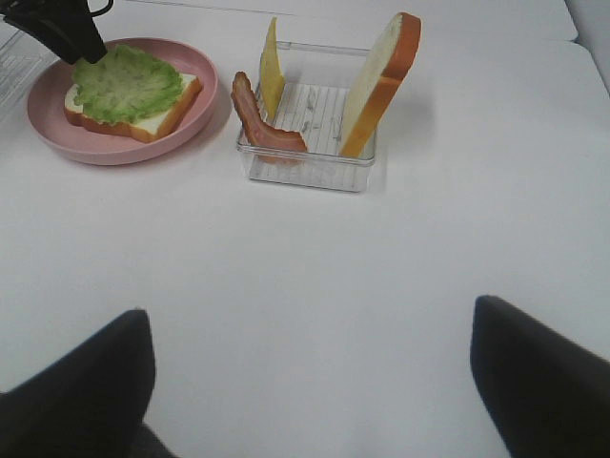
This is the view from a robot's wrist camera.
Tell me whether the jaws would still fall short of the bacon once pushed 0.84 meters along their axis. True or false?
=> False
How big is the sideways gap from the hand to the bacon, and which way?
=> 0.033 meters left
